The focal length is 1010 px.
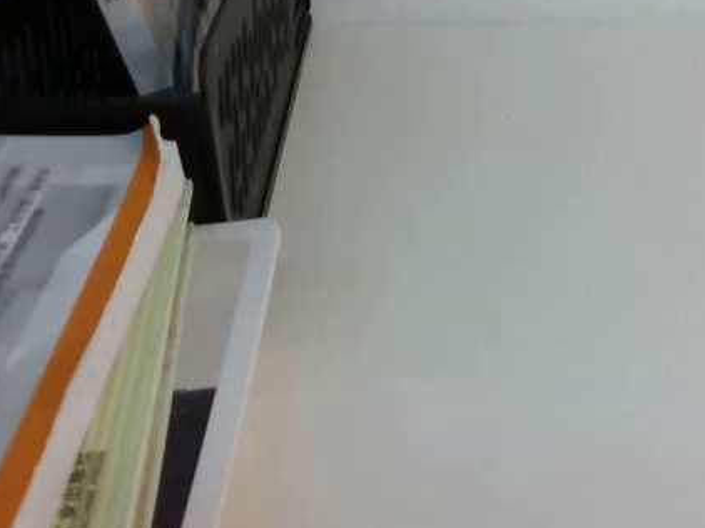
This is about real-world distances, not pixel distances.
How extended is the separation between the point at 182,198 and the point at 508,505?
0.139 meters

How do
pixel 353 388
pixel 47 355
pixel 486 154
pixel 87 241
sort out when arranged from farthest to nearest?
pixel 486 154
pixel 353 388
pixel 87 241
pixel 47 355

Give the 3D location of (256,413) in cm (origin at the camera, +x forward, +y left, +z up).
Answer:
(33.9, 3.2, -5.0)

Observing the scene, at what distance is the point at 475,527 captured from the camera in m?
0.296

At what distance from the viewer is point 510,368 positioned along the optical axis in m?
0.349

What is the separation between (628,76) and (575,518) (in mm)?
279

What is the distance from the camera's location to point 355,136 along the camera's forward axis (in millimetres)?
478

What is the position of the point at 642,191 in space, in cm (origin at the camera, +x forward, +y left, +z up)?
(42.9, -12.3, 3.1)

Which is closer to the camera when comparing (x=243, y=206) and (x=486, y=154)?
(x=243, y=206)

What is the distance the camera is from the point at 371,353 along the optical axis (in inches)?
14.15

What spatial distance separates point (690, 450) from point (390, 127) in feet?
0.742

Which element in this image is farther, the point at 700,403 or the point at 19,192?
the point at 700,403

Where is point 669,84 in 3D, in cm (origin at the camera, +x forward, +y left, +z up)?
(49.7, -15.4, 8.7)

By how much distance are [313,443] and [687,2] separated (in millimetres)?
343

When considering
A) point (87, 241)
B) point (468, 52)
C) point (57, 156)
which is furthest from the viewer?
point (468, 52)

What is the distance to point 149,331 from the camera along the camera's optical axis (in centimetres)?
27.4

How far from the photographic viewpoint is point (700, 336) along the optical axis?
14.03 inches

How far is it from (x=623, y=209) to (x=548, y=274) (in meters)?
0.056

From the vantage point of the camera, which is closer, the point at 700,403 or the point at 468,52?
the point at 700,403

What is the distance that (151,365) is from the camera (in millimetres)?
264

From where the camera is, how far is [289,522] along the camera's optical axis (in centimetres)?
30.2

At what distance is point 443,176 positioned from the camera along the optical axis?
0.447 m

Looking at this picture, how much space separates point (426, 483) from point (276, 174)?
0.623ft
